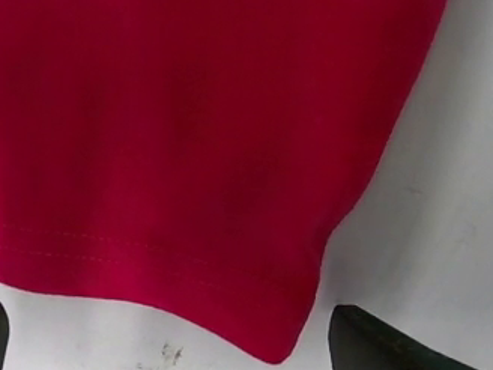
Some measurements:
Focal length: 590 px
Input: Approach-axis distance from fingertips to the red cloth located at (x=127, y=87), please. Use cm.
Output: 1.9 centimeters
